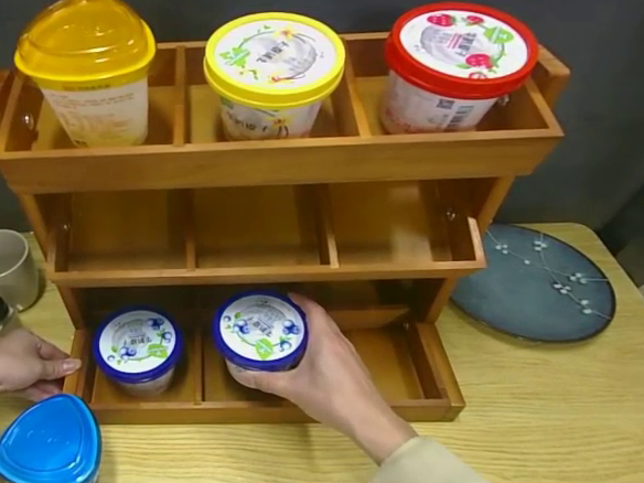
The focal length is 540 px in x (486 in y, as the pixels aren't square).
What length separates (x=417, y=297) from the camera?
2.246ft

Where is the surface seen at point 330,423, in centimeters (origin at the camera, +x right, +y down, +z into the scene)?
(0.4, 17.0, 48.6)

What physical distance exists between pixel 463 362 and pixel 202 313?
31.2cm

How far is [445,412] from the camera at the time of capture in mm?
626

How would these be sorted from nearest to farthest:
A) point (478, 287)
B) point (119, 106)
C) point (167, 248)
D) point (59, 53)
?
point (59, 53) → point (119, 106) → point (167, 248) → point (478, 287)

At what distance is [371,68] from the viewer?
17.85 inches

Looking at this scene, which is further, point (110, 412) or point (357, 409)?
point (110, 412)

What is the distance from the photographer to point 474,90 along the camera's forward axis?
0.383m

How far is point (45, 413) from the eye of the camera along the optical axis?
0.472m

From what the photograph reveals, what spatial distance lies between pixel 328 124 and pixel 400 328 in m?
0.353

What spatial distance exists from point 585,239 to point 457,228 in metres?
0.381

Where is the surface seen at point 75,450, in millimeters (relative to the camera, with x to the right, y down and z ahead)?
(-220, 211, 466)

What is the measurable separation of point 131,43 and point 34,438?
39.5cm

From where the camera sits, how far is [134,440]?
22.76 inches

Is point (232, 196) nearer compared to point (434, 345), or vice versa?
point (232, 196)

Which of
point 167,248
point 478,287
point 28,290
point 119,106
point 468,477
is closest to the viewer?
point 119,106

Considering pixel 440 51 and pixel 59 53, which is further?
pixel 440 51

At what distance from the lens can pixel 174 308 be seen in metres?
0.643

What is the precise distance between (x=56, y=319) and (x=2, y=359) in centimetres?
22.8

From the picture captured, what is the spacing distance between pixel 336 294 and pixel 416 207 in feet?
0.751

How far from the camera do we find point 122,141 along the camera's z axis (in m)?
0.390

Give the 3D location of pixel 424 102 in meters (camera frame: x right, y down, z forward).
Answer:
(0.069, -0.108, 0.396)

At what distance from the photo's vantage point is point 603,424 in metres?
0.682
